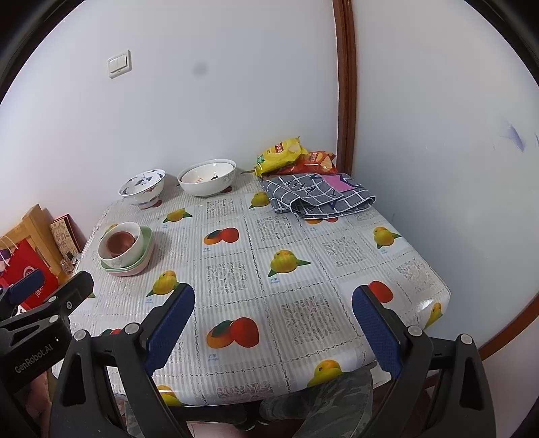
Q: From this vantage point, how far off is the table at (303, 270), in metres? Return JSON.
A: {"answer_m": 0.389}
Q: what length is the folded grey checked cloth at (316, 196)
I need it in metres. Return JSON.
A: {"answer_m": 0.284}
Q: Please estimate how far the table at (303, 270) lies from the folded grey checked cloth at (316, 196). I need it in metres. Return JSON.
A: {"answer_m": 0.234}
Q: Estimate depth: the folded grey checked cloth at (316, 196). I need it in metres. Return JSON.
A: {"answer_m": 0.542}
